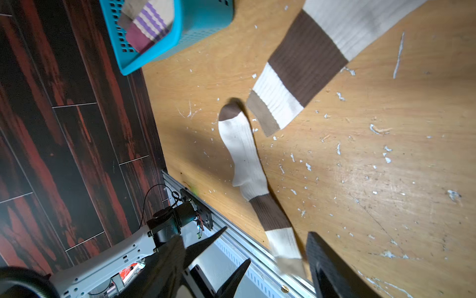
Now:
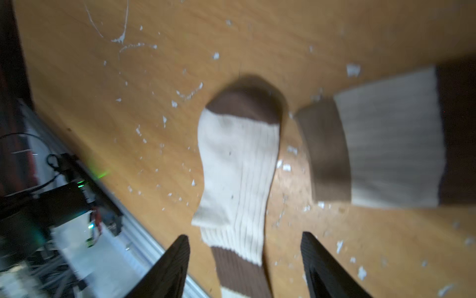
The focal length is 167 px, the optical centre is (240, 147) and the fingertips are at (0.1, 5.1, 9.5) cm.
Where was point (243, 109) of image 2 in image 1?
[229, 112]
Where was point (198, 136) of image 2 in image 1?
[221, 136]
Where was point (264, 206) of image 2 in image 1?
[257, 156]
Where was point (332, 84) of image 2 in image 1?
[251, 84]
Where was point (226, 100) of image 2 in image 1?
[222, 112]
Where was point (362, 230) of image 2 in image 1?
[293, 140]
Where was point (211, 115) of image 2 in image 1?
[221, 122]
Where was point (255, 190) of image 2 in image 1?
[250, 149]
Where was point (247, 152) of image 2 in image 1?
[240, 132]
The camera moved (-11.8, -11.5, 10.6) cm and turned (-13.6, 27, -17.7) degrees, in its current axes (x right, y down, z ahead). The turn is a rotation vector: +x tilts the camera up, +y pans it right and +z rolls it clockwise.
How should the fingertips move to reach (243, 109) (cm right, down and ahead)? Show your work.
Same point in image 1: (229, 112)
Lens distortion: small
With the camera's turn undone = (229, 112) rotated by (13.6, -27, 17.7) degrees = (159, 42)
Shift in x = 159 - 243 = -84 px
Pixels from centre = 159 - 240 = -81 px
Depth = (focal length * move right - pixels from centre * move ahead) / shift = (167 * (-11.8) - (-81) * 10.6) / (-84) = (-1970.6 - (-858.6)) / (-84) = -1112 / (-84) = 13.2 cm
Right of the camera = (x - centre x) * depth / focal length = (243 - 240) * 13.2 / 167 = 0.2 cm
Down from the camera = (y - centre y) * depth / focal length = (109 - 147) * 13.2 / 167 = -3.0 cm
From the fingertips = (right, down, depth) - fingertips = (0.2, -3.0, 13.2) - (0.1, 5.1, 9.5) = (0.1, -8.1, 3.7) cm
Would closing now pinch that exact spot? no
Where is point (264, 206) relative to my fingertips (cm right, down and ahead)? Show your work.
Same point in image 1: (257, 156)
Lens distortion: small
With the camera's turn undone = (257, 156) rotated by (13.6, -27, 17.7) degrees = (179, 107)
Shift in y = 107 - 206 = -99 px
Pixels from centre = 107 - 147 = -40 px
Depth = (focal length * move down - pixels from centre * move ahead) / shift = (167 * (-11.5) - (-40) * 10.6) / (-99) = (-1920.5 - (-424)) / (-99) = -1496.5 / (-99) = 15.1 cm
Right of the camera ~ 2.2 cm
Down from the camera ~ 4.9 cm
From the fingertips = (right, down, depth) - fingertips = (2.2, 4.9, 15.1) - (0.1, 5.1, 9.5) = (2.1, -0.2, 5.6) cm
Would closing now pinch that exact spot? no
